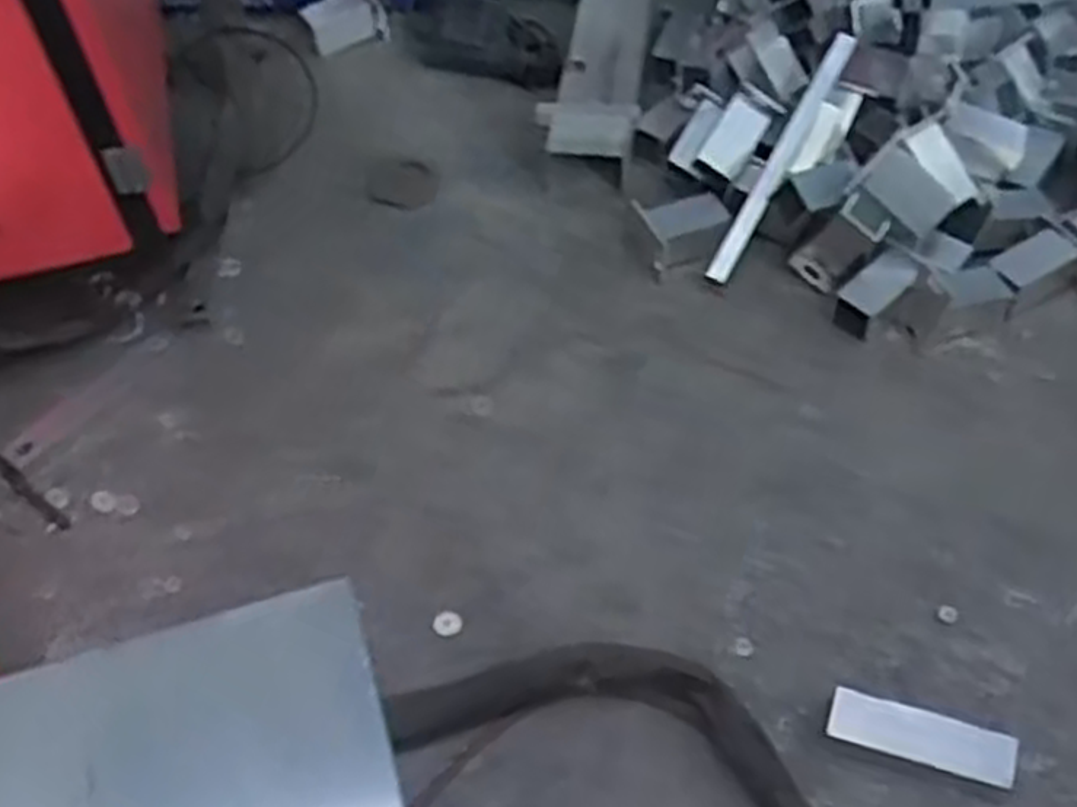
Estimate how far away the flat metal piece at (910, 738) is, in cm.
103.9
